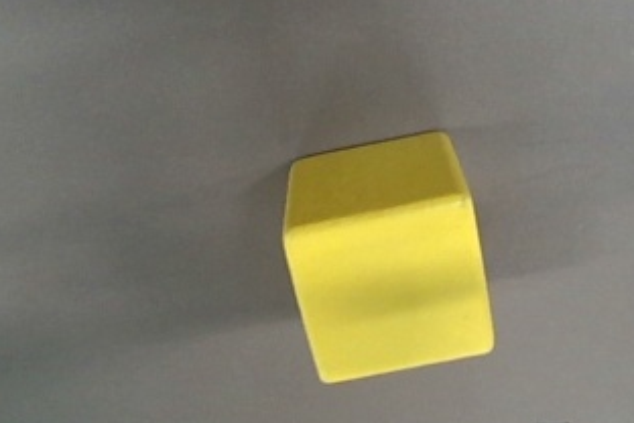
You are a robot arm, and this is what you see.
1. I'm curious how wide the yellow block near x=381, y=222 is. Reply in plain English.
To grasp the yellow block near x=381, y=222, the gripper must open about 1.9 in.
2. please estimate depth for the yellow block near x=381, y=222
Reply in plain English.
The estimated depth of the yellow block near x=381, y=222 from the camera is 7.7 in.
